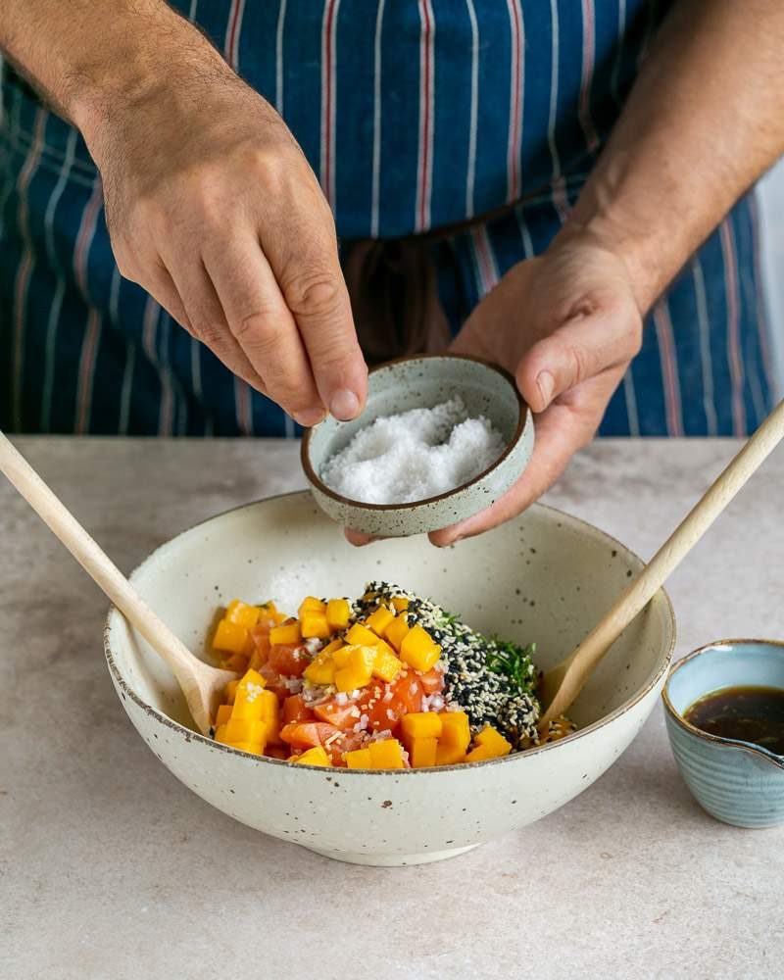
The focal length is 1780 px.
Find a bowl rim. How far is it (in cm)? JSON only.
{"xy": [382, 772], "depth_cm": 70.1}
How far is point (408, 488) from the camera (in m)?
0.84
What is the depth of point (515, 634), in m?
0.90
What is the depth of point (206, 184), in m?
0.75
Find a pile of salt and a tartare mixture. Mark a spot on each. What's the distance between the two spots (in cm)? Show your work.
Pile of salt: at (415, 455), depth ≈ 85.5 cm
Tartare mixture: at (374, 685), depth ≈ 78.4 cm
Difference in the image plane ≈ 10.4 cm
Depth difference = 85.5 - 78.4 = 7.1 cm
Distance = sqrt(difference in the image plane^2 + depth difference^2) = sqrt(10.4^2 + 7.1^2) = 12.6 cm
